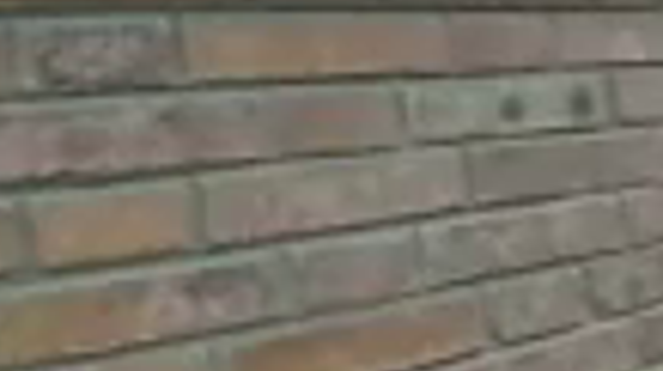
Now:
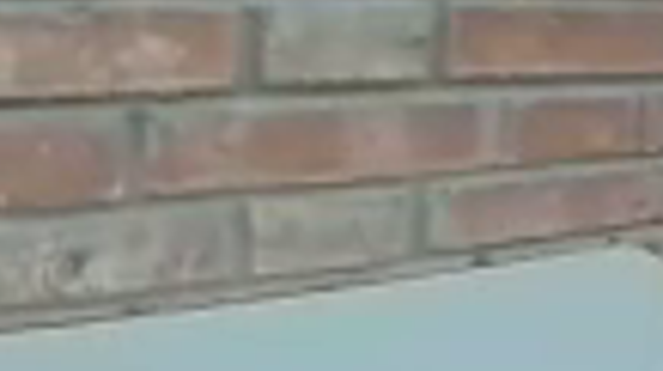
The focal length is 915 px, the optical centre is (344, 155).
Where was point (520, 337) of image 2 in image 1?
out of view
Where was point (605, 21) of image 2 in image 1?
out of view
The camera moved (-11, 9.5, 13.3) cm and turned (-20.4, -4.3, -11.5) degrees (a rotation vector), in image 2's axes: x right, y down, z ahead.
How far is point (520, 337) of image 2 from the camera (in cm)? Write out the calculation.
Match in image 1: out of view, so can't triangulate
Estimated depth ≈ 55.3 cm
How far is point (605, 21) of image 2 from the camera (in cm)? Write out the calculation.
Match in image 1: out of view, so can't triangulate
Estimated depth ≈ 61.3 cm
